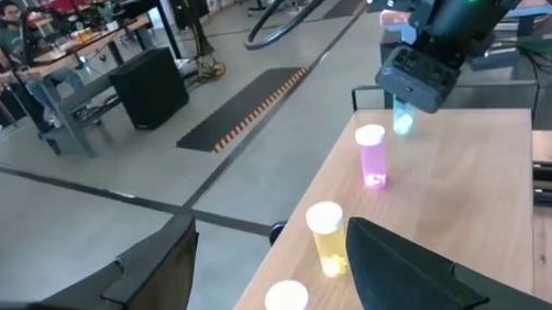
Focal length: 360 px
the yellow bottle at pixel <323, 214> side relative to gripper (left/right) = right
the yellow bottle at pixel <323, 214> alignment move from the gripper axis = 47 mm to the right / 65 mm down
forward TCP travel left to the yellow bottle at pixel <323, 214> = 141 mm
